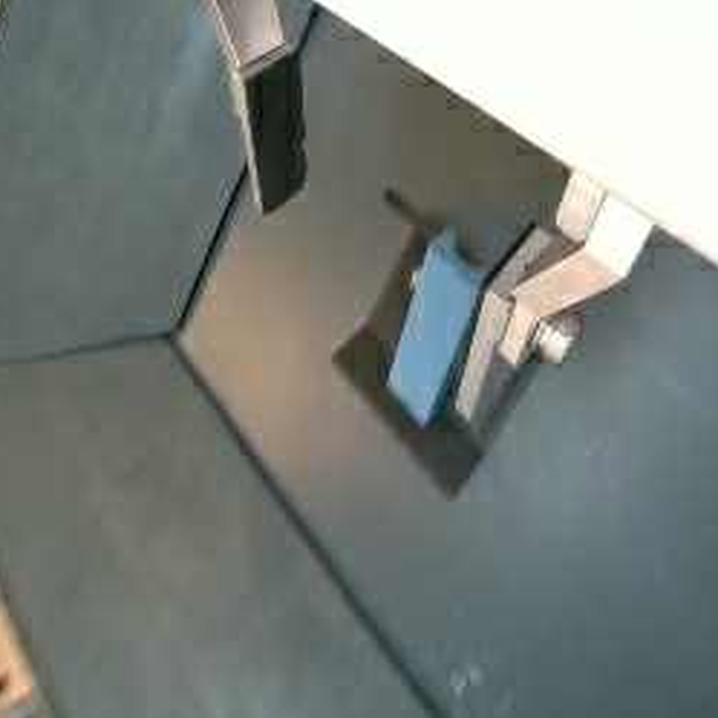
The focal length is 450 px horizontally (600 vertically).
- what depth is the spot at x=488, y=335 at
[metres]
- 0.117 metres
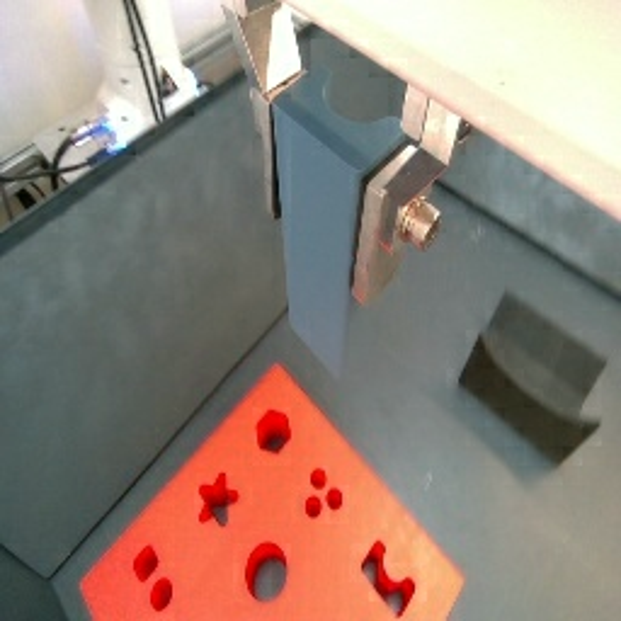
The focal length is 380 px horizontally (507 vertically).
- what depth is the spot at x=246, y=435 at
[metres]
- 0.376 metres
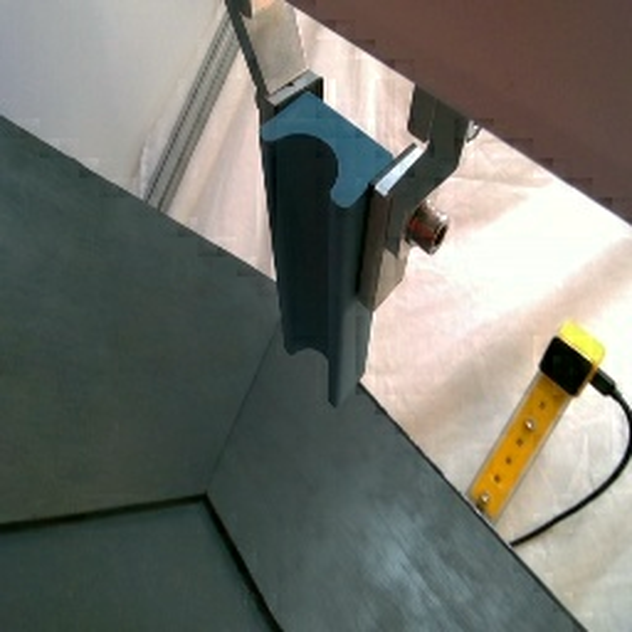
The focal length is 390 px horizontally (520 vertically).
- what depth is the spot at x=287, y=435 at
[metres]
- 0.428 metres
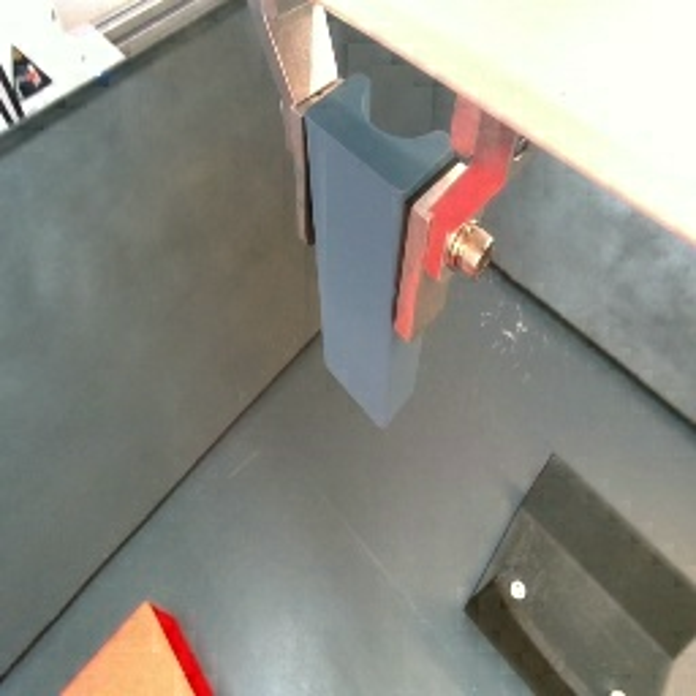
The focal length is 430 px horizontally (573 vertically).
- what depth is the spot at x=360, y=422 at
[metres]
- 0.371 metres
